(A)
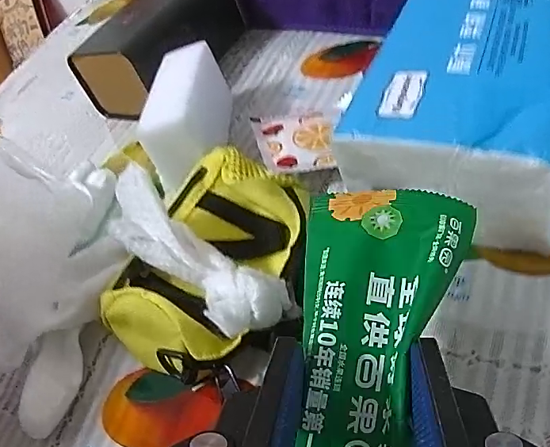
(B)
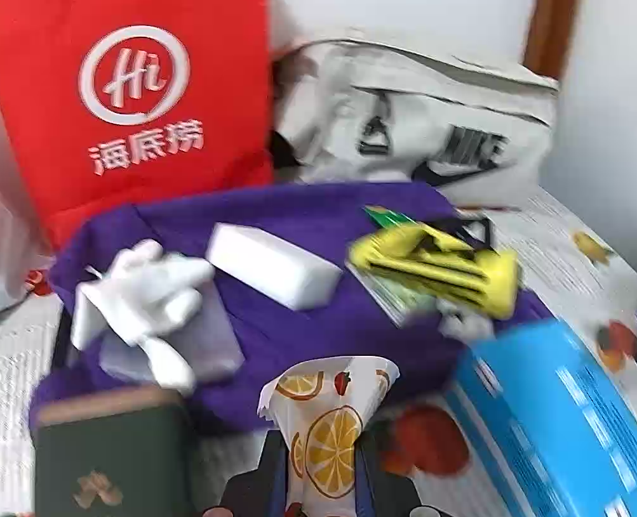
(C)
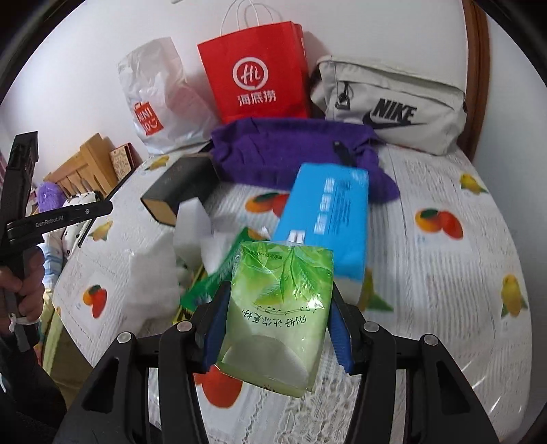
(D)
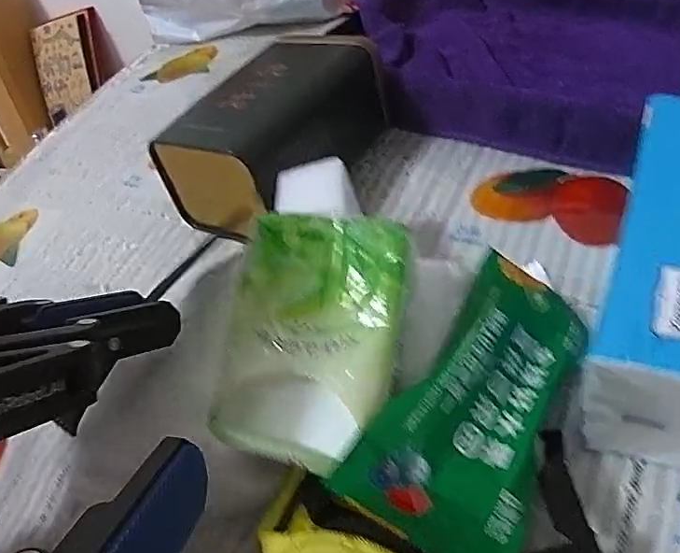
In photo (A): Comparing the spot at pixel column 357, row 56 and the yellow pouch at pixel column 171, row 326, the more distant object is the spot at pixel column 357, row 56.
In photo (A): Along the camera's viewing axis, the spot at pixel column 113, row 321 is 20.2 centimeters out.
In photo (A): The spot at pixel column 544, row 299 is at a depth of 16.7 centimeters.
